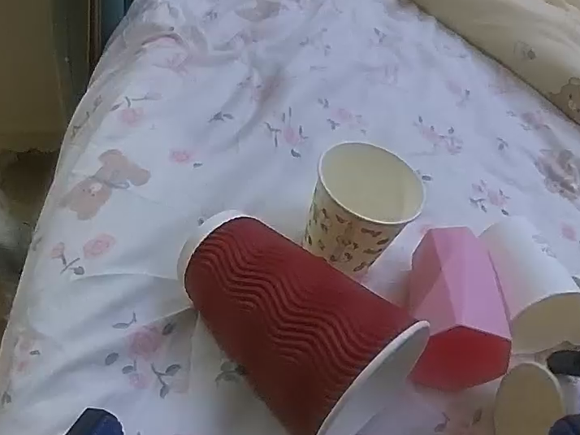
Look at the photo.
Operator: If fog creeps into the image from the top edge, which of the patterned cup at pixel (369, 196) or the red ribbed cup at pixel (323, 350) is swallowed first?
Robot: The patterned cup.
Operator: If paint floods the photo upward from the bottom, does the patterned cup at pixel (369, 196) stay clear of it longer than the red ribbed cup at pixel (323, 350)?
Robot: Yes.
